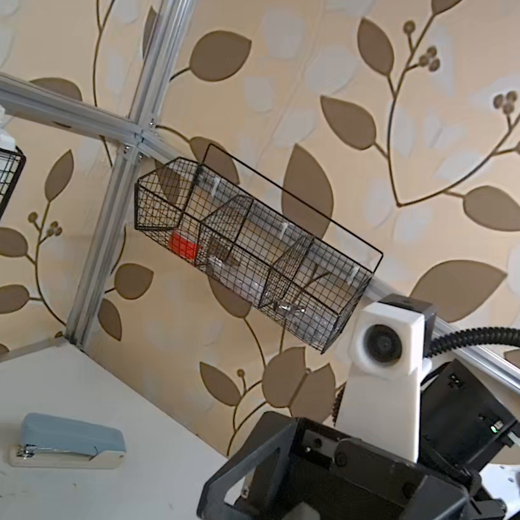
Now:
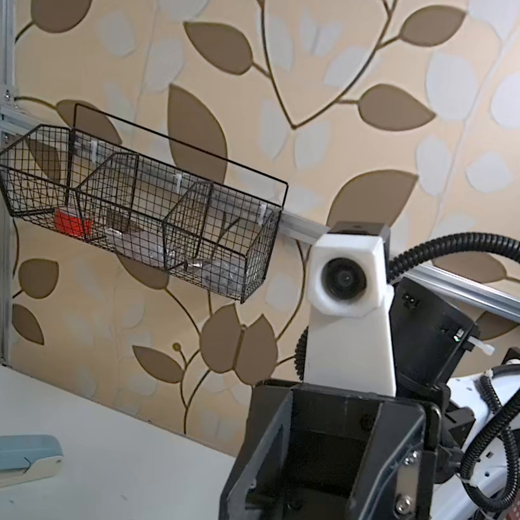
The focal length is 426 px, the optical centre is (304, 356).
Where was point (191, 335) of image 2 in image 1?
[257, 366]
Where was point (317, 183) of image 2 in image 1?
[409, 259]
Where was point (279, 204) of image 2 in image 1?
[371, 270]
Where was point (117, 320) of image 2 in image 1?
[192, 335]
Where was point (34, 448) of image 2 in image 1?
[105, 439]
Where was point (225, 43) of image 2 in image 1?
[354, 121]
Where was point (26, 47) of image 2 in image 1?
[178, 86]
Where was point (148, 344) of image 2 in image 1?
[214, 364]
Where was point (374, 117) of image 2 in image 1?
[477, 213]
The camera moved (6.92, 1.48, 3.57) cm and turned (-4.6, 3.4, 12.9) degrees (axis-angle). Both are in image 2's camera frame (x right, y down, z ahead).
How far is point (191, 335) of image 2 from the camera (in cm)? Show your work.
Match in image 1: (257, 366)
Lens distortion: small
Corrected for the turn = (257, 366) rotated by (4.6, -3.4, -12.9) degrees = (231, 345)
Parallax in x = 231 - 191 = 40 px
Pixels from centre = 231 - 304 = -73 px
Depth = (focal length * move right - pixels from centre * move ahead) / parallax = (426 * 6.92 - (-73) * 3.57) / 40 = (2947.92 - (-260.61)) / 40 = 3208.53 / 40 = 80.2 cm
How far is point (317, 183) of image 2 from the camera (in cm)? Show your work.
Match in image 1: (409, 259)
Lens distortion: small, but non-square pixels can throw off triangulation
Depth ~ 66.4 cm
